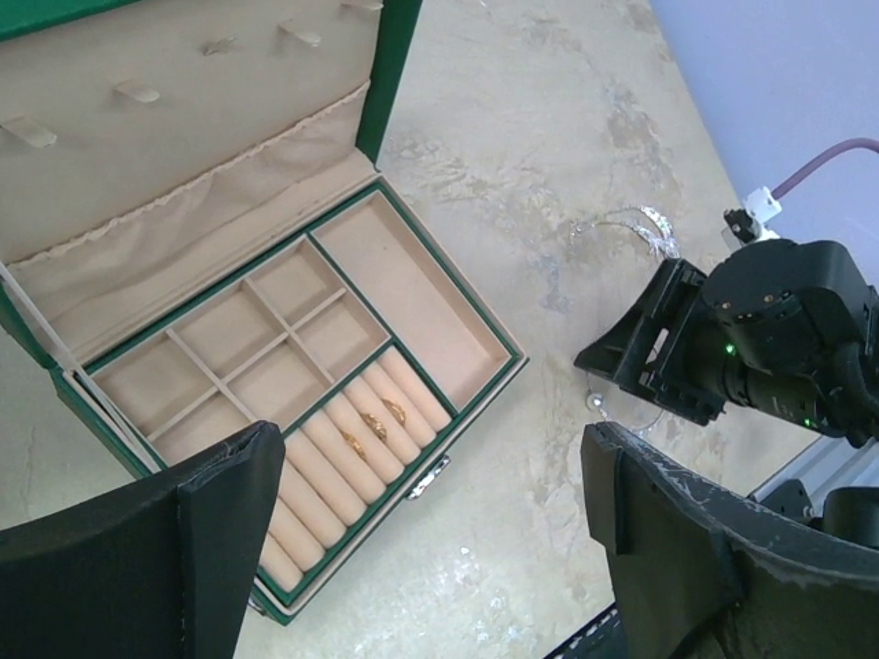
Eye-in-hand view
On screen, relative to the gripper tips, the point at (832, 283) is higher.
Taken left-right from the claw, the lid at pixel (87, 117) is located 133 mm left.
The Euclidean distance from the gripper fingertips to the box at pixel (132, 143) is 191 mm.
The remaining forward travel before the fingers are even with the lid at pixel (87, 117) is 122 mm.
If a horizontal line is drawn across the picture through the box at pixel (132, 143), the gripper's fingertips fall below it.
